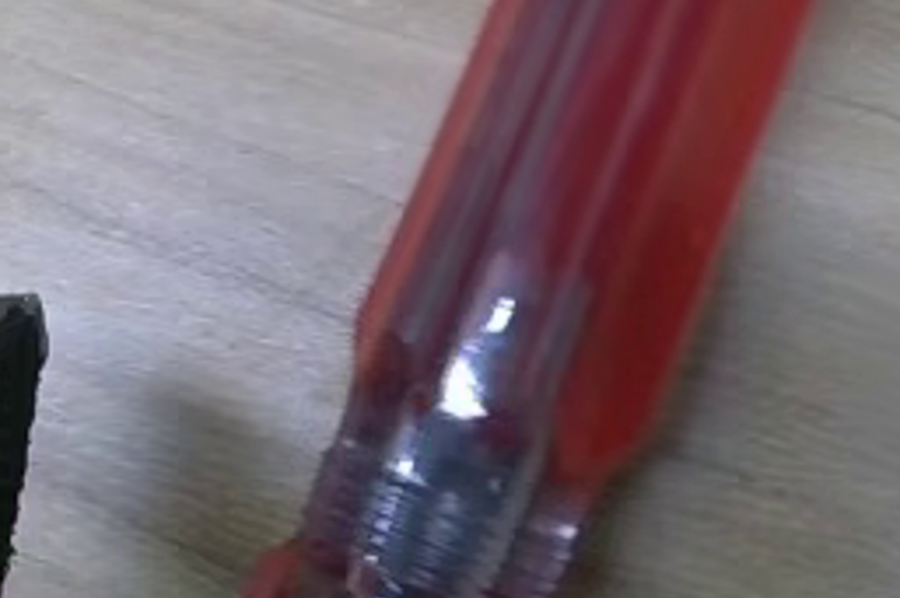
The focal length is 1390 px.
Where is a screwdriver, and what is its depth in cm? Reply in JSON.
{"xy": [632, 138], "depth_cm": 9.9}
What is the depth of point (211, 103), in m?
0.127
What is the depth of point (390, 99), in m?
0.123
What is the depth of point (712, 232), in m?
0.103
